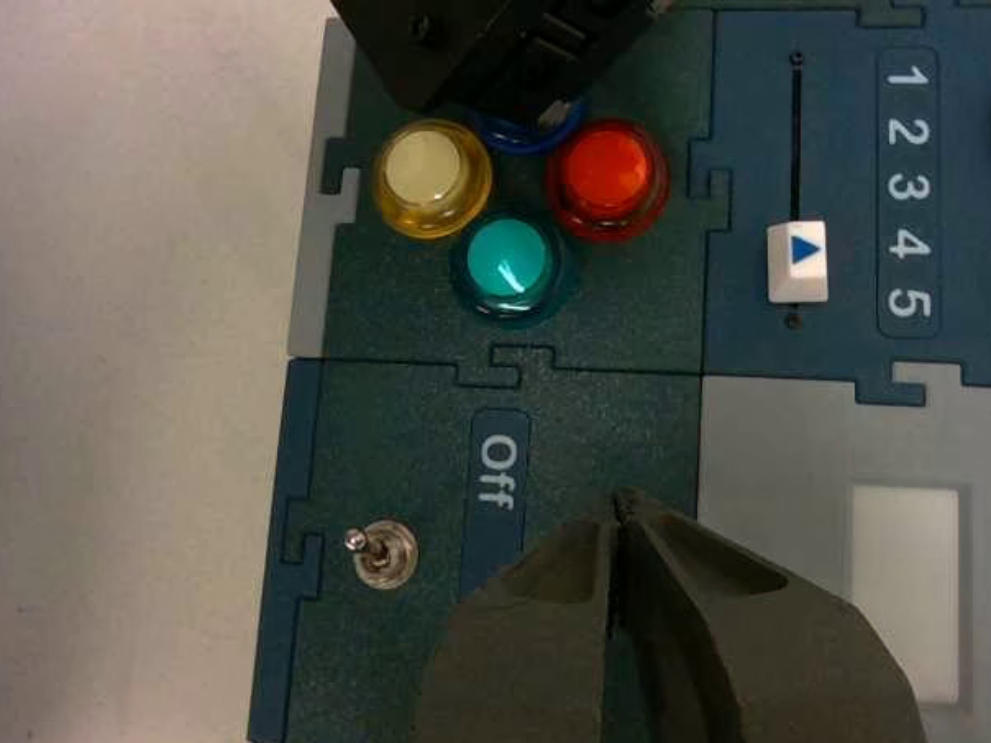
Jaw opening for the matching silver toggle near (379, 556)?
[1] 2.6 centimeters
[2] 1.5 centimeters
2
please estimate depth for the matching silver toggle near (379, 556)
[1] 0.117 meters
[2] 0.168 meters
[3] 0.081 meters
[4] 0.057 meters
2
